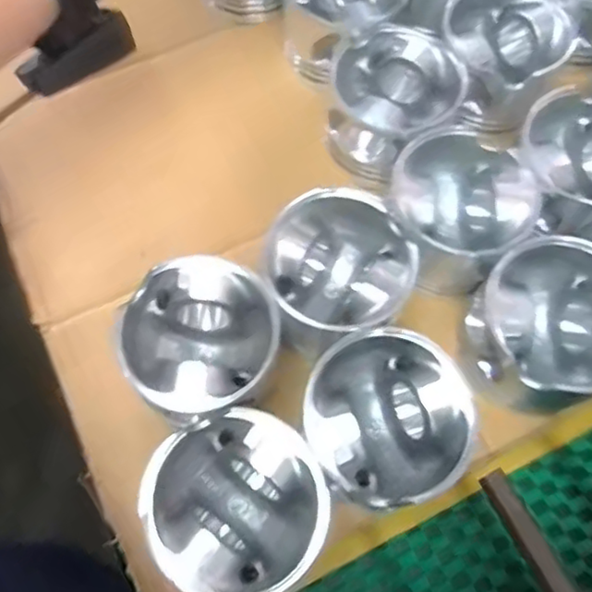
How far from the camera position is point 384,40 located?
440 millimetres

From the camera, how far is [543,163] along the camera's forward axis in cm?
40.2

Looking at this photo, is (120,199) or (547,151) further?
(120,199)

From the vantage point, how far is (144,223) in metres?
0.448

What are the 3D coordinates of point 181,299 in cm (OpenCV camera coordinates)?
(-6.6, 0.2, 36.6)

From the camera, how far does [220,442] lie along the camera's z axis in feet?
1.164

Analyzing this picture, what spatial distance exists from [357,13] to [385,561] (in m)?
0.390

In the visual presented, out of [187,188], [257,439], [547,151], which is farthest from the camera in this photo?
[187,188]

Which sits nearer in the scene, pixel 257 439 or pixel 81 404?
pixel 257 439

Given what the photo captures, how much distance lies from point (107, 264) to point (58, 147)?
4.27 inches

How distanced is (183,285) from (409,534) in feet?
0.835

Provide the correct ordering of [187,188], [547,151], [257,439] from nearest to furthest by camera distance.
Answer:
[257,439]
[547,151]
[187,188]

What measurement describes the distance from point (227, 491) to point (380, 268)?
6.14 inches

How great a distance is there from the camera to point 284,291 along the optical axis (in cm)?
39.0

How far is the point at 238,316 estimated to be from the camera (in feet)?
1.276

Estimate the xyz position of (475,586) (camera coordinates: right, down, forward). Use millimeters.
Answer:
(123, 200, 458)

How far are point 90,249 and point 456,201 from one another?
0.257 m

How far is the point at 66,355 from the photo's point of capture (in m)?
0.423

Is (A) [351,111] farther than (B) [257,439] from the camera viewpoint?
Yes

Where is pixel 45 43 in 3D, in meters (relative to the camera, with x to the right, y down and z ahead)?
(-0.152, -0.153, 0.371)

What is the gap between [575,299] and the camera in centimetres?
39.1

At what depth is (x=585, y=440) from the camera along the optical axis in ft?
1.610

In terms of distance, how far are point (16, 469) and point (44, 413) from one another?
0.104 m
